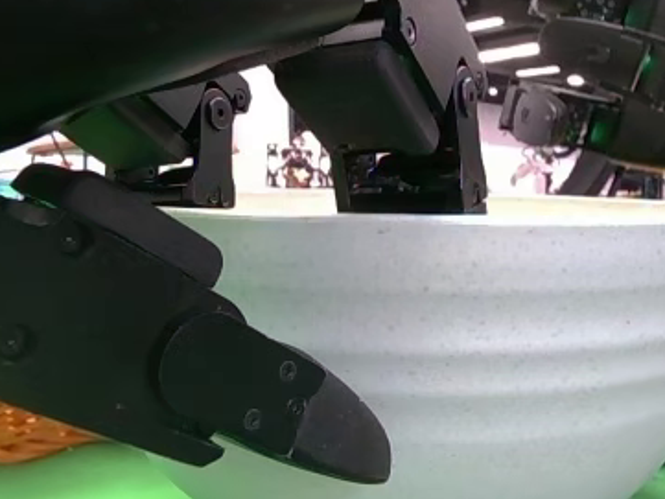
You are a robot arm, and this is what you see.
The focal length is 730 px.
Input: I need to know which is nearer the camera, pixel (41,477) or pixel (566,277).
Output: pixel (566,277)
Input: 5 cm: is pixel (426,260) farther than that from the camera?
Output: yes
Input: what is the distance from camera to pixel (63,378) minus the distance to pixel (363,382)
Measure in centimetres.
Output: approx. -4.6 cm
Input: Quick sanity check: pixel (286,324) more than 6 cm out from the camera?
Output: yes
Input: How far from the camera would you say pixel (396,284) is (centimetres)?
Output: approx. 11.7 cm
